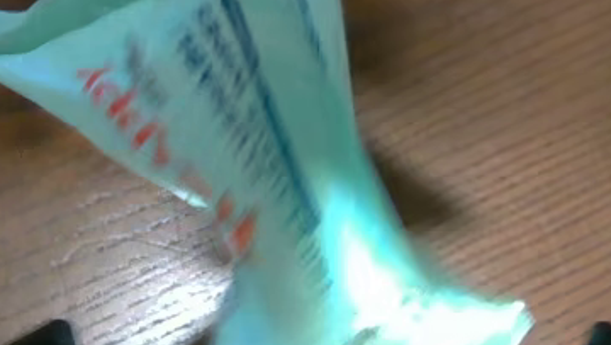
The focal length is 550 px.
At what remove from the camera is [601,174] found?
16.3cm

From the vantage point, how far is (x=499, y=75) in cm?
15.1

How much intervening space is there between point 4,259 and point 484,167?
0.421 feet

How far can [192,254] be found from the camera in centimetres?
14.6

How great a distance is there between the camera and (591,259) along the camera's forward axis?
16.9 cm

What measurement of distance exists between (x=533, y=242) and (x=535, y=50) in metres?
0.057

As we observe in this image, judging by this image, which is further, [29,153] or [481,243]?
[481,243]

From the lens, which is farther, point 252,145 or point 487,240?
point 487,240

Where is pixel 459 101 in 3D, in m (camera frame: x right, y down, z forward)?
(0.042, -0.020, 0.150)

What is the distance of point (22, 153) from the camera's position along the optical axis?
0.438ft

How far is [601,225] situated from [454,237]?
49 millimetres

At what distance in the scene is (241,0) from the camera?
0.109 meters

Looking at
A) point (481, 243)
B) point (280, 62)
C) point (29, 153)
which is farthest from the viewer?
point (481, 243)

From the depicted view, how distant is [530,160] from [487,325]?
0.054 m

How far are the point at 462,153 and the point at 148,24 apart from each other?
0.302ft

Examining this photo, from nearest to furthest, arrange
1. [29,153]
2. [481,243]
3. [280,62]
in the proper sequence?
[280,62], [29,153], [481,243]

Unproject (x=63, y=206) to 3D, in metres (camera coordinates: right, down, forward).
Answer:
(-0.059, 0.008, 0.138)

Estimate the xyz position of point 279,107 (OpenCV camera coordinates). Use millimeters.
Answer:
(-5, -13, 115)

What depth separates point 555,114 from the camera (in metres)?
0.156

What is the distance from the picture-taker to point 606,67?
15.6 cm

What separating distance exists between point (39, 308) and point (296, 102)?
8.5cm

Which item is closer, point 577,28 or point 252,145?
point 252,145

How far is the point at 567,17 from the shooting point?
151 mm
